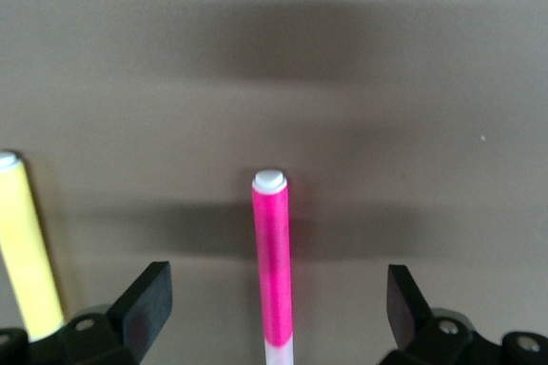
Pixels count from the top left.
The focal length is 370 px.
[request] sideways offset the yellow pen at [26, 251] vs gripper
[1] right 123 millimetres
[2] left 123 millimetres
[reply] 2
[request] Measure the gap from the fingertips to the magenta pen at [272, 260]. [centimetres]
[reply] 1.3 centimetres
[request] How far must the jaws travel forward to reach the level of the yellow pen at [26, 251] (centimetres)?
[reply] 1.2 centimetres
